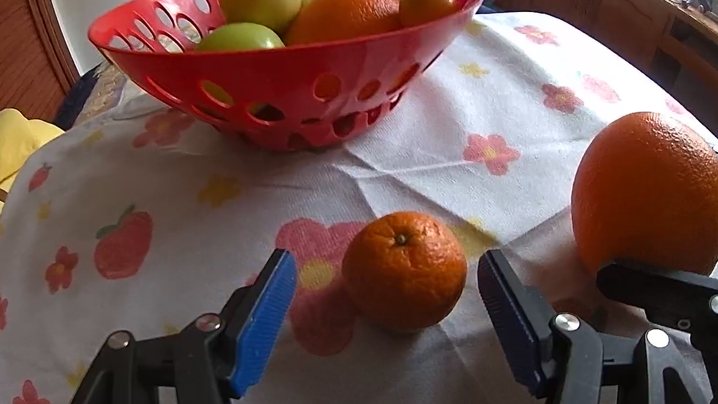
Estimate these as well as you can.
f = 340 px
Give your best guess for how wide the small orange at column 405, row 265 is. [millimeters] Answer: ~43 millimeters
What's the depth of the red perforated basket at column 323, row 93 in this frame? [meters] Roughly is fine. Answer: ~0.13 meters
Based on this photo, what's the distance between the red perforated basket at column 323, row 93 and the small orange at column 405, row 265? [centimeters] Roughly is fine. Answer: ~7 centimeters
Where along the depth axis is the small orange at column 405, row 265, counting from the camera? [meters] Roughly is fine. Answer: ~0.11 meters
